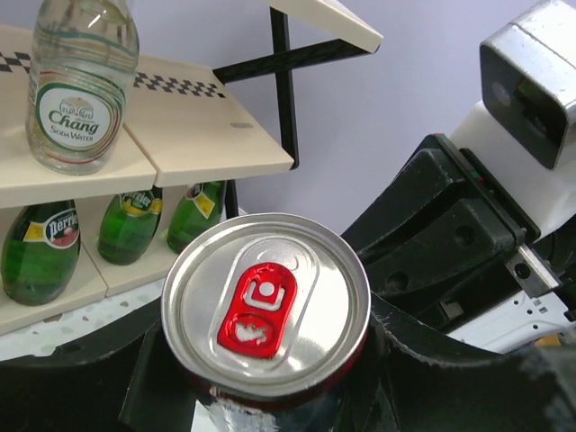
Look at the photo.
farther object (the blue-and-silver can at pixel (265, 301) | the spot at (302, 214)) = The spot at (302, 214)
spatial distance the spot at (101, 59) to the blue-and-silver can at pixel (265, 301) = 0.237 metres
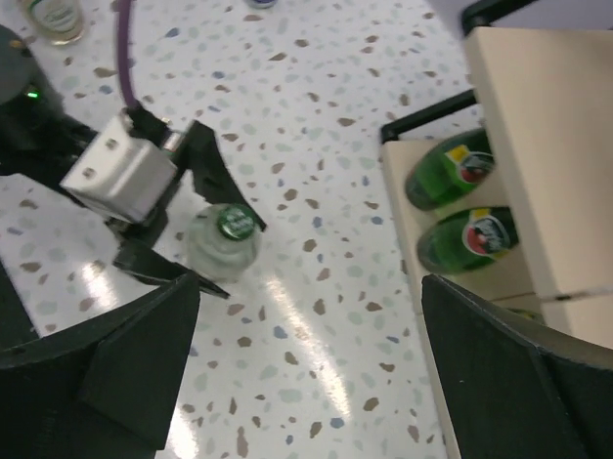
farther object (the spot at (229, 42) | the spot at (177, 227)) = The spot at (229, 42)
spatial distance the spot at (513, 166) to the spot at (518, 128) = 0.032 metres
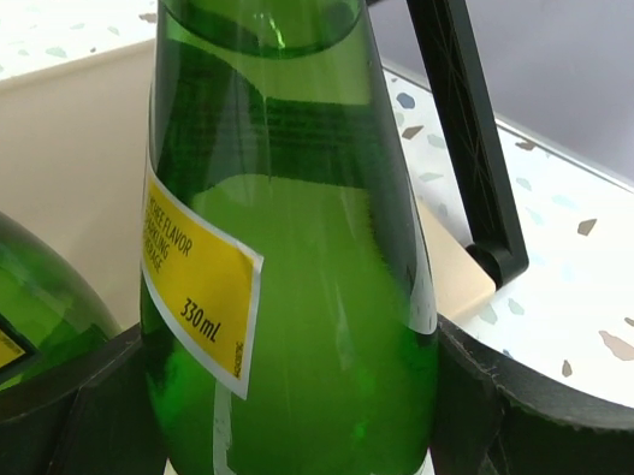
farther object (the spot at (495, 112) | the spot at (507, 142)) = The spot at (495, 112)
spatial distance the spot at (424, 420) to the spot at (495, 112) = 0.322 metres
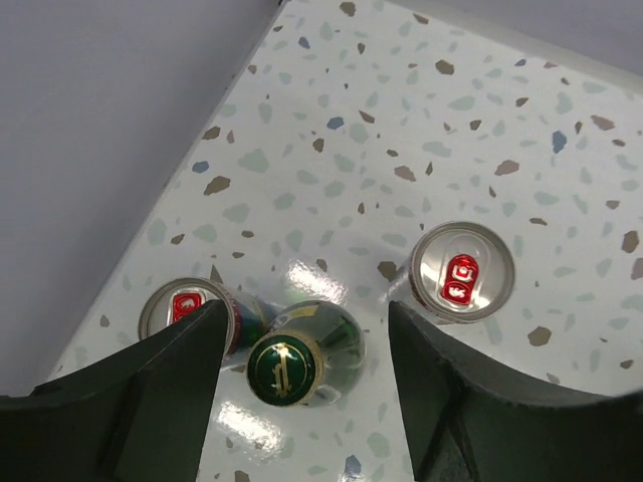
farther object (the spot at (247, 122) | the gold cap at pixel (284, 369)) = The spot at (247, 122)
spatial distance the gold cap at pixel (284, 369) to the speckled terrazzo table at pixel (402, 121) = 0.285 metres
